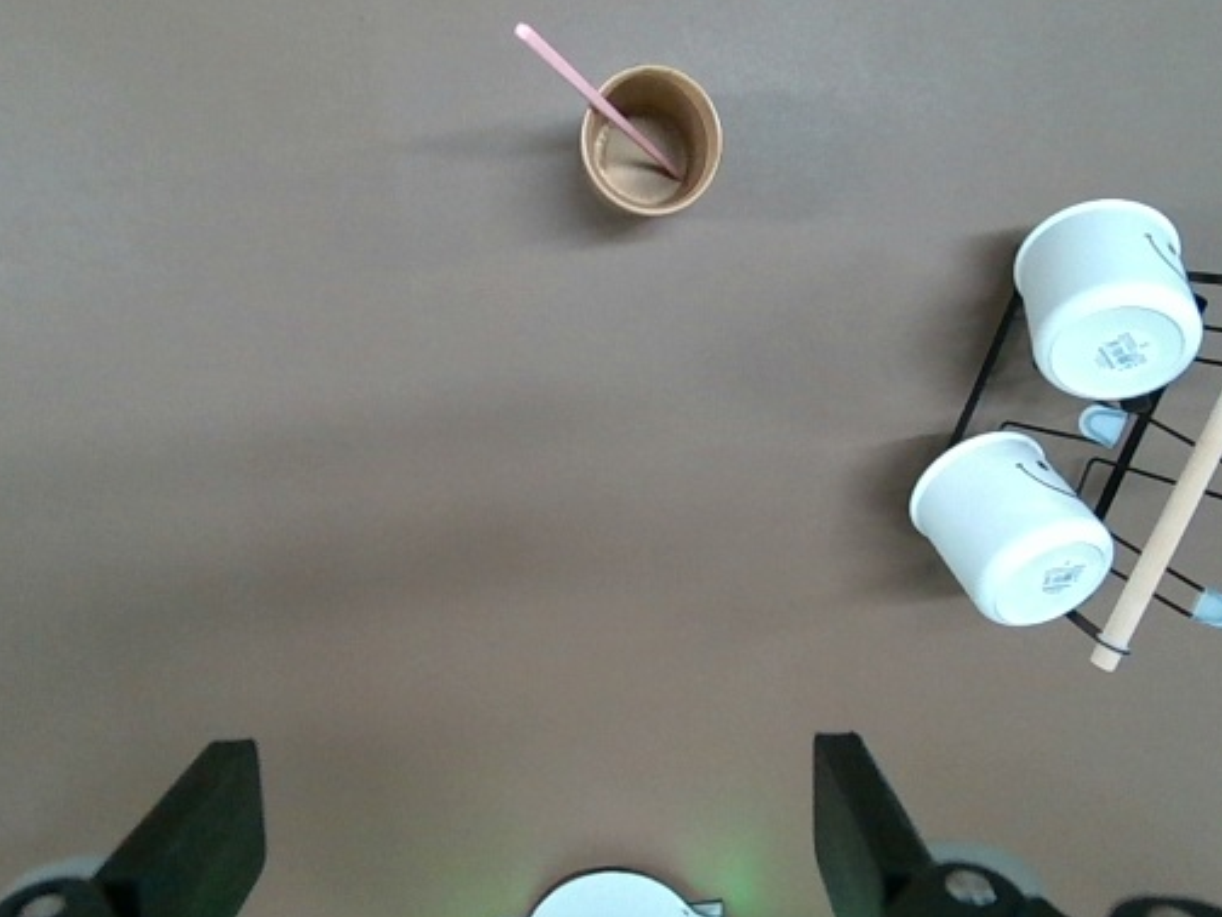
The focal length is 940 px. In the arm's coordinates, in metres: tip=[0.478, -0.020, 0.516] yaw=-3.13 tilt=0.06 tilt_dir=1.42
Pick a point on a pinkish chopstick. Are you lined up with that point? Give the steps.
Pinkish chopstick: at (597, 100)
Where the gripper would land: (587, 359)
Gap right in the image ≈ 0.010 m
Gap up in the image ≈ 0.163 m
Image right, in the arm's axes = (cos(yaw), sin(yaw)) = (cos(-3.13), sin(-3.13)) = (-1.000, -0.012)
Image up, in the arm's axes = (-sin(yaw), cos(yaw)) = (0.012, -1.000)
Move = gap right × image right + gap up × image up = 0.010 × (-1.000, -0.012) + 0.163 × (0.012, -1.000) = (-0.008, -0.163) m
Goal = tip + move = (0.478, -0.020) + (-0.008, -0.163) = (0.470, -0.183) m
Length of the move = √((-0.008)² + (-0.163)²) = 0.163 m
Lined up (within 0.02 m)? 0.163 ≥ 0.02, so no
